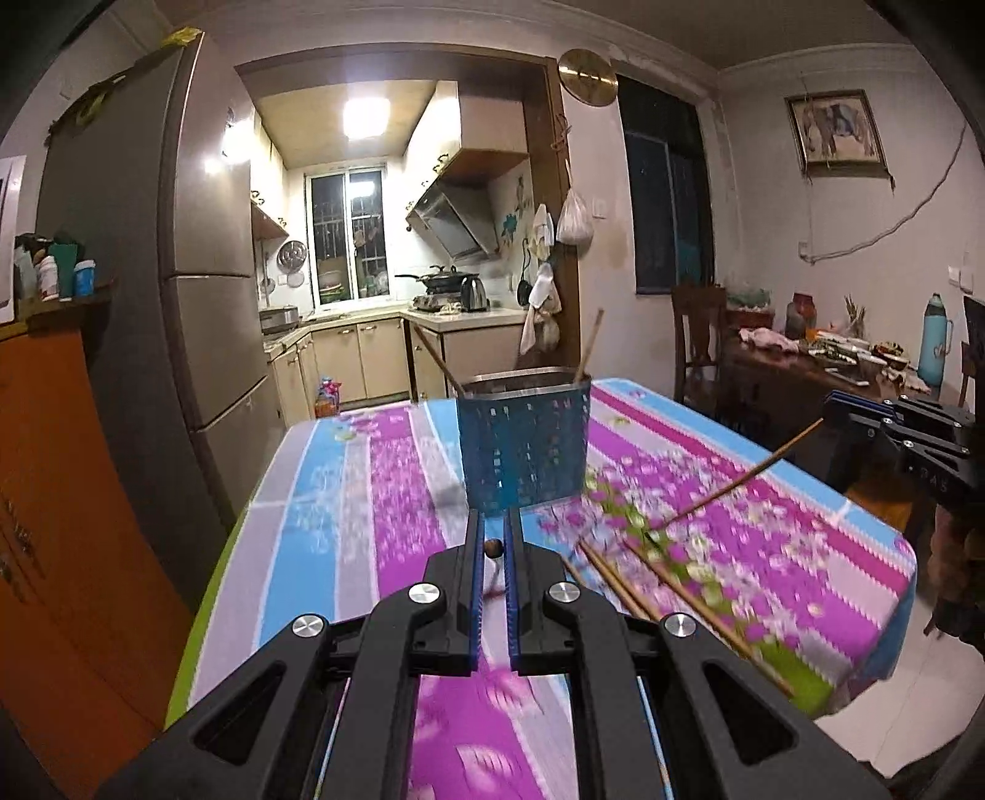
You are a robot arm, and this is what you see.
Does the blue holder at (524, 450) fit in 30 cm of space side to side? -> yep
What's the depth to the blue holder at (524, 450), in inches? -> 15.7 in or so.
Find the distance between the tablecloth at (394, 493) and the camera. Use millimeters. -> About 474 mm.
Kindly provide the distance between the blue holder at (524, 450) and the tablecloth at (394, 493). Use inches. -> Approximately 7.4 in.
